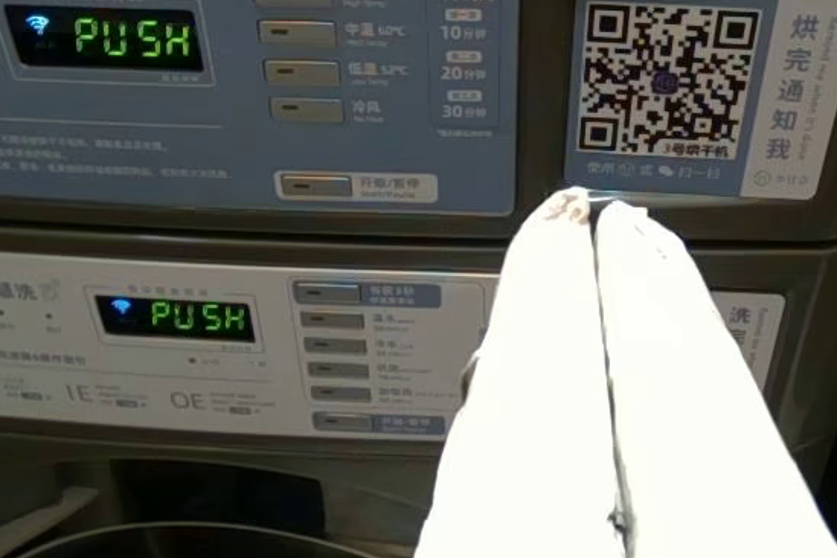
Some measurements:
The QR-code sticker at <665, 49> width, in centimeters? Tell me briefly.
A gripper closing on the QR-code sticker at <665, 49> needs an opening of about 6.1 centimeters.
